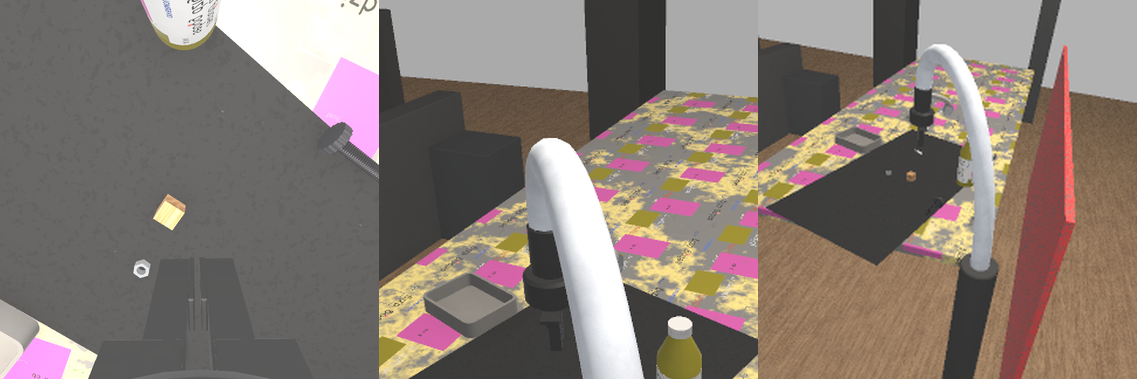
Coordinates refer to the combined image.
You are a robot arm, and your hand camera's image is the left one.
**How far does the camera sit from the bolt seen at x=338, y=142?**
~19.9 centimeters

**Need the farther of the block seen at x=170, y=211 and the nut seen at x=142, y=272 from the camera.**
the nut

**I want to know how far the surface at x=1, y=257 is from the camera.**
~27.0 centimeters

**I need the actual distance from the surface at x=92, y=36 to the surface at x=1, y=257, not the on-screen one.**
~25.1 centimeters

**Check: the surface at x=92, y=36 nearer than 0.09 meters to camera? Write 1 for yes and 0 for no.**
0

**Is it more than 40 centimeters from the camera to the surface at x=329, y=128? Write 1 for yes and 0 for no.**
0

